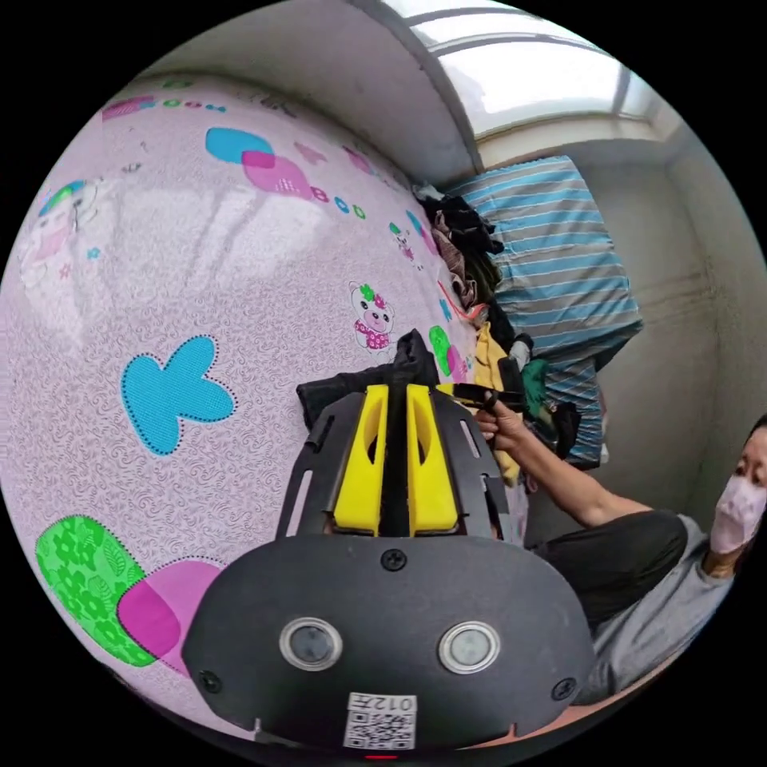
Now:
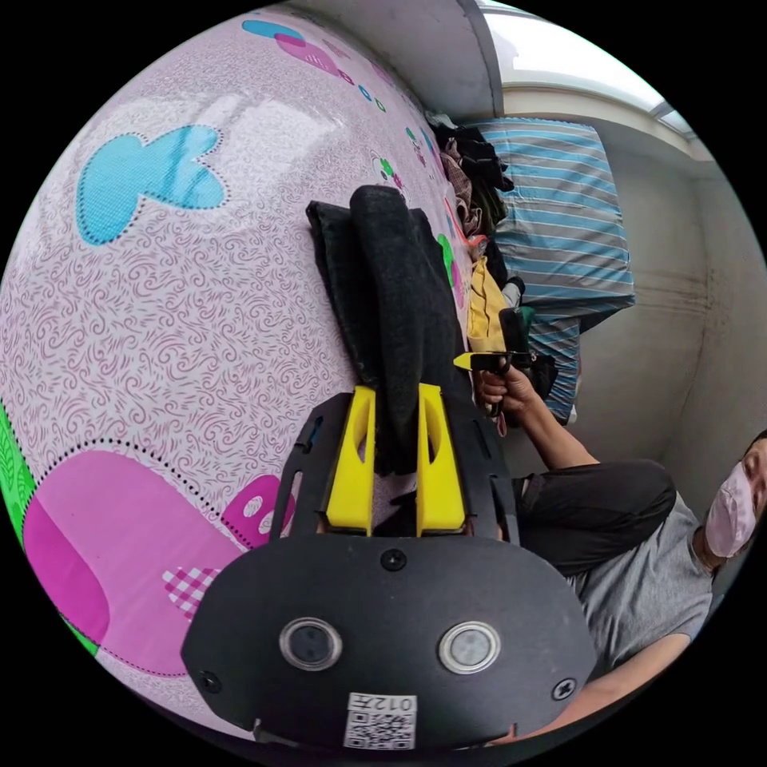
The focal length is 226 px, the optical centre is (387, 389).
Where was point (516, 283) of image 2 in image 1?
[523, 339]
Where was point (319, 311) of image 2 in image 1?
hidden
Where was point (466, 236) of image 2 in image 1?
[465, 310]
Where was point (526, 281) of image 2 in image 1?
[533, 335]
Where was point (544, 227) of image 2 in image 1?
[541, 277]
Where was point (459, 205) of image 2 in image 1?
[454, 281]
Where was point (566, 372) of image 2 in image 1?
[589, 415]
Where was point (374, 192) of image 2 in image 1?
[332, 384]
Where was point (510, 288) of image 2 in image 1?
[517, 346]
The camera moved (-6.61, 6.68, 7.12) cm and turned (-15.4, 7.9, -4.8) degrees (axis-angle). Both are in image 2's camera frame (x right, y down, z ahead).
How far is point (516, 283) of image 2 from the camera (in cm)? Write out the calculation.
Match in image 1: (523, 339)
Lens distortion: too large to triangulate
Estimated depth ≈ 110.1 cm
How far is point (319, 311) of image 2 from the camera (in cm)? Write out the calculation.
Match in image 1: hidden, so can't triangulate
Estimated depth ≈ 15.2 cm
